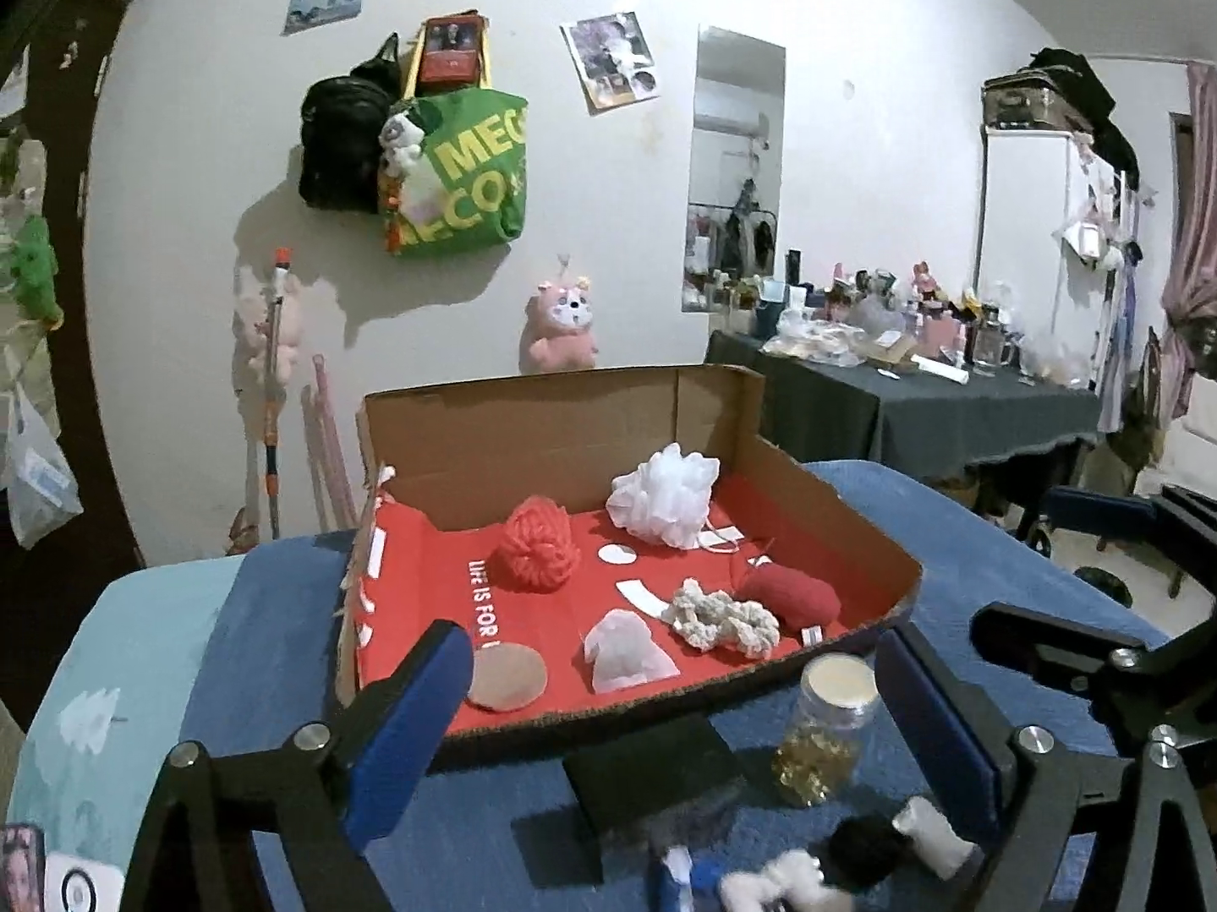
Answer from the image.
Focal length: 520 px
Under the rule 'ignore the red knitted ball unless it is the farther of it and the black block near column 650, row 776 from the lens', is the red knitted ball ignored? No.
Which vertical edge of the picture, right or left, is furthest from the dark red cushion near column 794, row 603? Left.
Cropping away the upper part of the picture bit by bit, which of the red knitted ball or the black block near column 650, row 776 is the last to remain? The black block.
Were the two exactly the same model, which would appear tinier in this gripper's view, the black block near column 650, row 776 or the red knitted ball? The red knitted ball.
